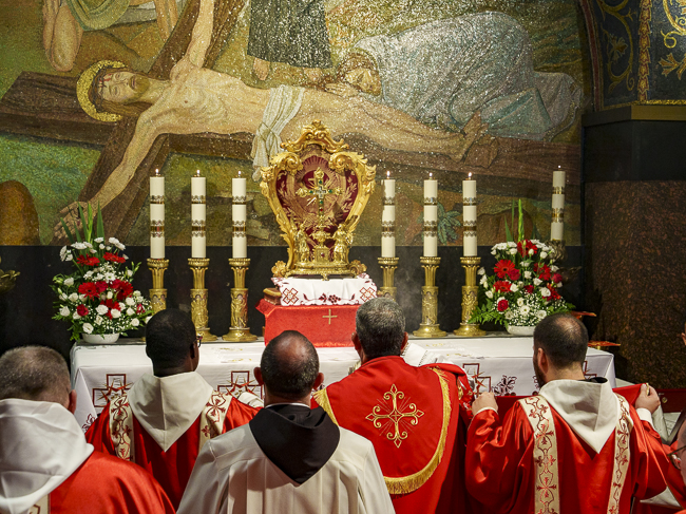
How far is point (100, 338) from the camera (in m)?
6.508
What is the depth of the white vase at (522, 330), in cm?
715.6
